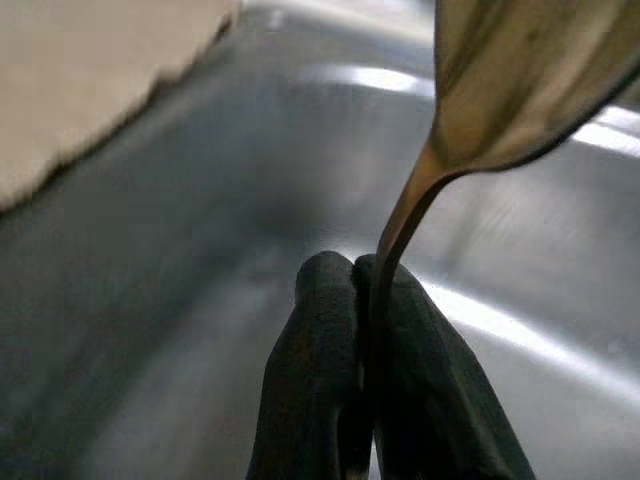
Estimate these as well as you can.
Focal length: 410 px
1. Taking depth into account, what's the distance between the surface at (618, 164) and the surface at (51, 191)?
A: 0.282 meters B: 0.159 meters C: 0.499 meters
A
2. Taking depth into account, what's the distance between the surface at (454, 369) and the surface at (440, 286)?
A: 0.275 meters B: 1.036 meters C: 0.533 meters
A
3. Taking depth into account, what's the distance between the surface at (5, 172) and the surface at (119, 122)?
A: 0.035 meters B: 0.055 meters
B
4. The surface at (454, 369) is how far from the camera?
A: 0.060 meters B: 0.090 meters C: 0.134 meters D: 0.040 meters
A
